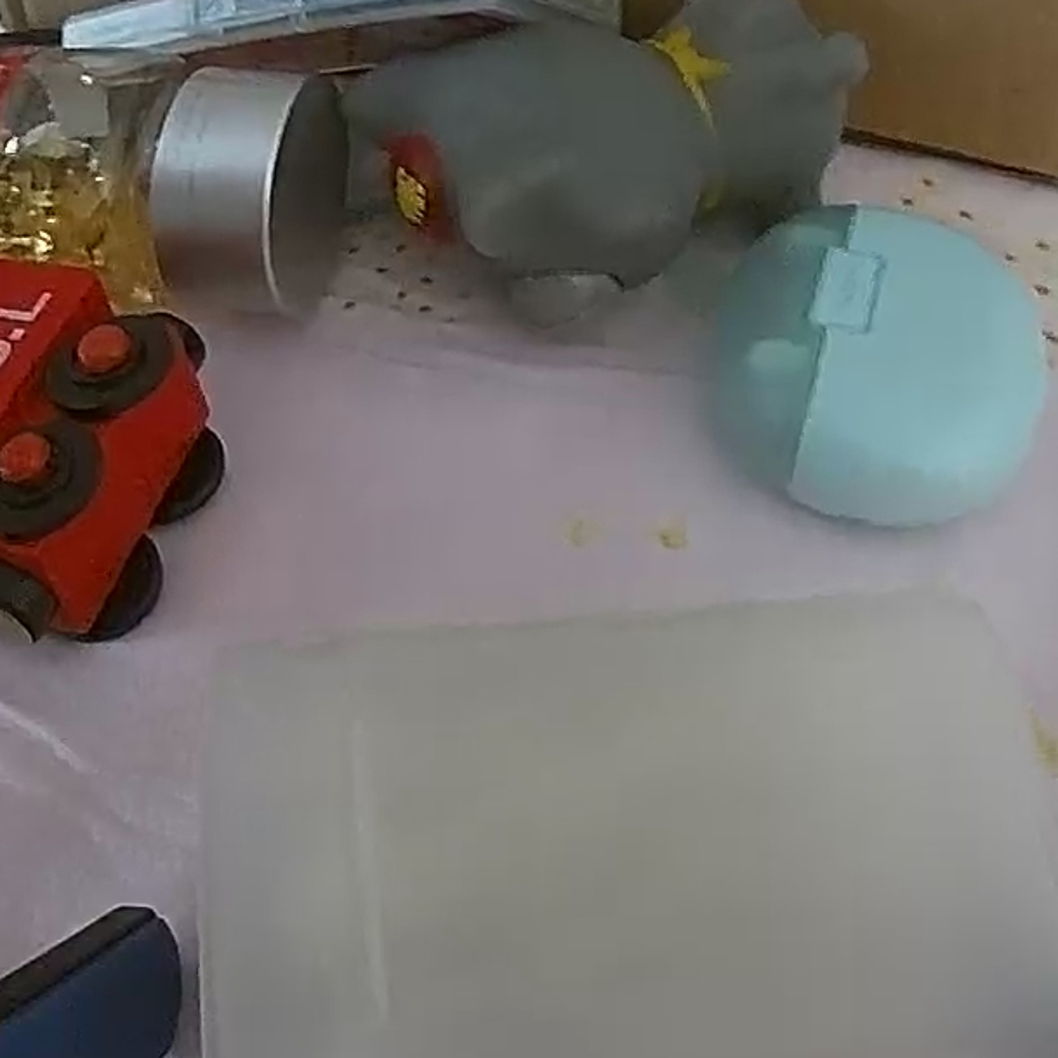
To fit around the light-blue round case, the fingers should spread 1.9 inches.
